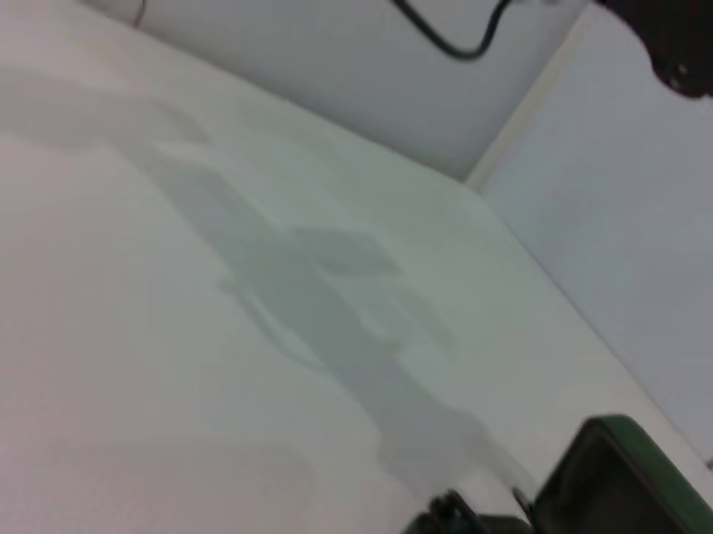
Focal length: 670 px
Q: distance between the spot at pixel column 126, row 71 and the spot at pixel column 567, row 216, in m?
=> Roughly 0.383 meters.
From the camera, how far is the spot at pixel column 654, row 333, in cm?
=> Roughly 51.1 centimeters.
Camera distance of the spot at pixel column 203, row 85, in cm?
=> Roughly 50.0 centimeters.
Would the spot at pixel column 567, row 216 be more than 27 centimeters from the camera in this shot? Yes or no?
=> Yes.
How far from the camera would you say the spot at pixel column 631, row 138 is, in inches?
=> Roughly 22.5 inches.
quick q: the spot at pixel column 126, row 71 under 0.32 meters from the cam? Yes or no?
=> No.
